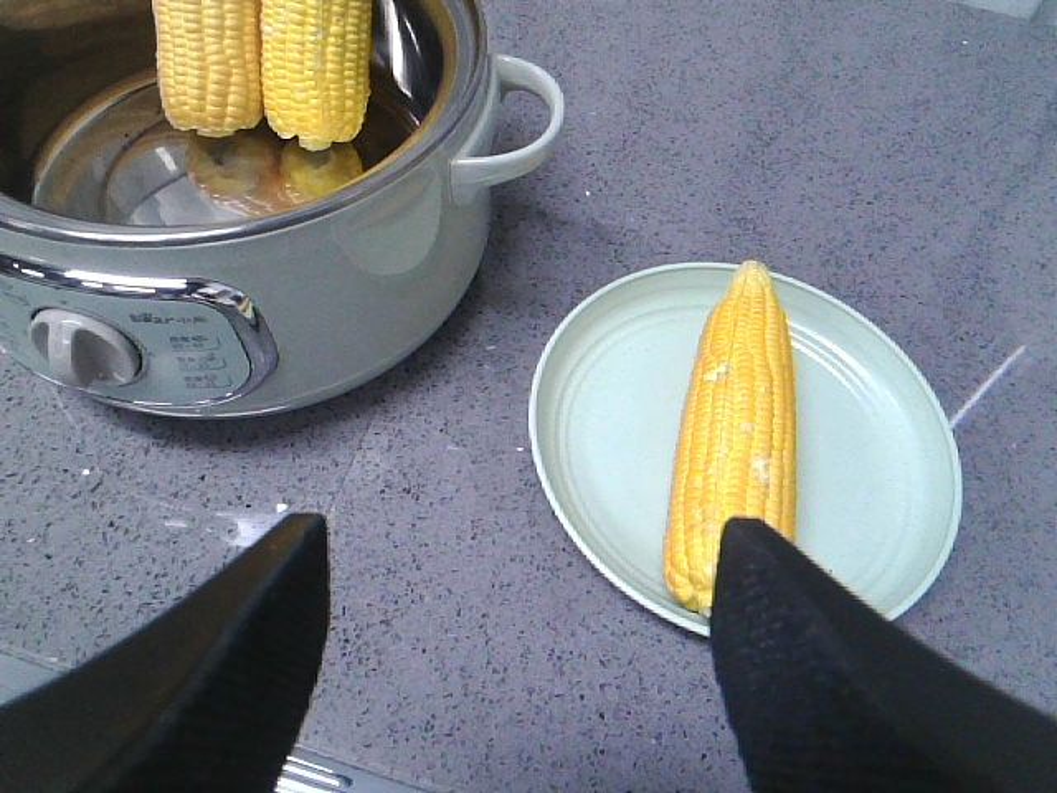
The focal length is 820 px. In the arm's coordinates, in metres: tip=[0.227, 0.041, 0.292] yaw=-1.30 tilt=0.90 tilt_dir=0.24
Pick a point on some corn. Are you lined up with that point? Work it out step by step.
Corn: at (735, 455)
Where the gripper would land if it went straight down: (487, 756)
Error right in the image ≈ 0.099 m
Error up in the image ≈ 0.110 m
Image right, in the arm's axes = (cos(yaw), sin(yaw)) = (cos(-1.30), sin(-1.30)) = (0.267, -0.964)
Image up, in the arm's axes = (-sin(yaw), cos(yaw)) = (0.964, 0.267)
Move = error right × image right + error up × image up = 0.099 × (0.267, -0.964) + 0.110 × (0.964, 0.267) = (0.132, -0.066) m
Goal = tip + move = (0.227, 0.041) + (0.132, -0.066) = (0.359, -0.025) m
Distance to move = √(0.132² + (-0.066)²) = 0.148 m
Lined up (within 0.02 m)? 0.148 ≥ 0.02, so no
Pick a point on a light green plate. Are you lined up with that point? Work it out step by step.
Light green plate: at (879, 511)
Where the gripper would land if it went straight down: (487, 756)
Error right in the image ≈ 0.175 m
Error up in the image ≈ 0.103 m
Image right, in the arm's axes = (cos(yaw), sin(yaw)) = (cos(-1.30), sin(-1.30)) = (0.267, -0.964)
Image up, in the arm's axes = (-sin(yaw), cos(yaw)) = (0.964, 0.267)
Move = error right × image right + error up × image up = 0.175 × (0.267, -0.964) + 0.103 × (0.964, 0.267) = (0.146, -0.141) m
Goal = tip + move = (0.227, 0.041) + (0.146, -0.141) = (0.373, -0.100) m
Distance to move = √(0.146² + (-0.141)²) = 0.203 m
Lined up (within 0.02 m)? 0.203 ≥ 0.02, so no
